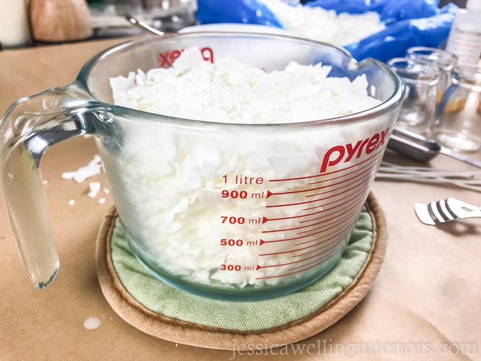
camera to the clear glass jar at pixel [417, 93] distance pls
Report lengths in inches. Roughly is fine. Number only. 22
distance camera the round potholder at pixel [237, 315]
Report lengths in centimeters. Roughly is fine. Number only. 31
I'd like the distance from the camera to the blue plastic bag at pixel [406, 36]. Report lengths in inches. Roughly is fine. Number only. 24
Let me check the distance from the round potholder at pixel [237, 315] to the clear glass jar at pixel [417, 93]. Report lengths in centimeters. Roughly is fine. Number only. 35
